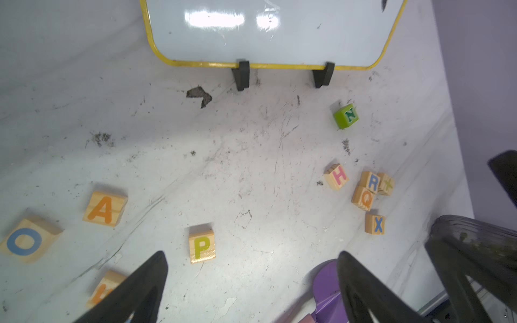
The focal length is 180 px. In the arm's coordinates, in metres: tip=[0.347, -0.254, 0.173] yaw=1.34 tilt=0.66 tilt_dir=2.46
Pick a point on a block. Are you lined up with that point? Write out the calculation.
Block: at (104, 209)
Spot straight below the gripper: (216, 213)
Offset right in the picture ~ -0.120 m
Offset up in the picture ~ 0.012 m
Picture right, in the arm's axes = (cos(yaw), sin(yaw)) = (cos(1.34), sin(1.34)) = (0.229, 0.973)
Picture up, in the arm's axes = (-sin(yaw), cos(yaw)) = (-0.973, 0.229)
Move = offset right * picture right + offset up * picture up = -0.120 * (0.229, 0.973) + 0.012 * (-0.973, 0.229) = (-0.039, -0.114) m
Goal = tip + move = (0.347, -0.254) + (-0.039, -0.114) = (0.308, -0.368) m
Length of the move = sqrt((-0.039)**2 + (-0.114)**2) = 0.120 m
Lined up (within 0.02 m)? 0.120 >= 0.02, so no
